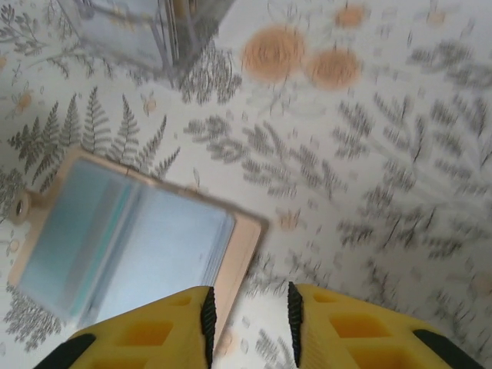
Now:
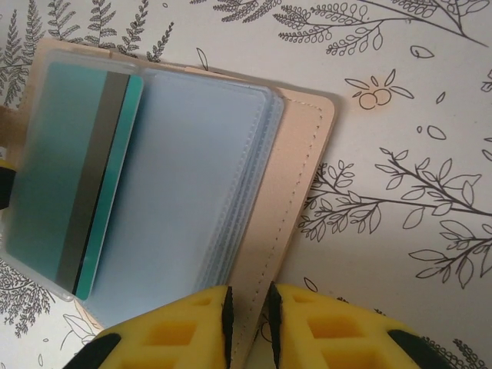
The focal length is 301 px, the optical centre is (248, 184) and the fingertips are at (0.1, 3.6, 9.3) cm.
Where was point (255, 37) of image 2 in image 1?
[229, 174]
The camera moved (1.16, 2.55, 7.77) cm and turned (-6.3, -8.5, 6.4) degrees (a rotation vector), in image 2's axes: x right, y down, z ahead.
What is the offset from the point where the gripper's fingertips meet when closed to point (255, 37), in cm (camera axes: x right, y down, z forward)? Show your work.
Match in image 1: (229, 174)
Lens distortion: small
Corrected for the turn = (229, 174) rotated by (6.3, 8.5, -6.4) degrees = (271, 140)
Shift in y = 140 − 37 = 103 px
Pixels from centre = 140 − 184 = -44 px
Depth = (focal length × move down − pixels from centre × move ahead) ÷ shift = (301 × 2.55 − (-44) × 7.77) ÷ 103 = (767.55 − (-341.88)) ÷ 103 = 1109.43 ÷ 103 = 10.8 cm
Right of the camera = (x − centre x) × depth ÷ focal length = (255 − 248) × 10.8 ÷ 301 = 0.3 cm
Down from the camera = (y − centre y) × depth ÷ focal length = (37 − 184) × 10.8 ÷ 301 = -5.3 cm
From the fingertips = (right, down, depth) − fingertips = (0.3, -5.3, 10.8) − (0.1, 3.6, 9.3) = (0.2, -8.9, 1.5) cm
If I closed now, would that point be between the fingertips? no
